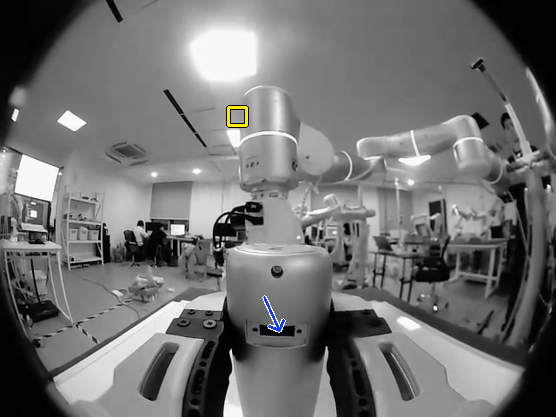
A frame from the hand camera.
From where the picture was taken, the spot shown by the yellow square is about 2.41 meters away.
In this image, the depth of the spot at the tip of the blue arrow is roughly 0.07 meters.
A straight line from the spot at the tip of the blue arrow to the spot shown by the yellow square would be 2.87 meters long.
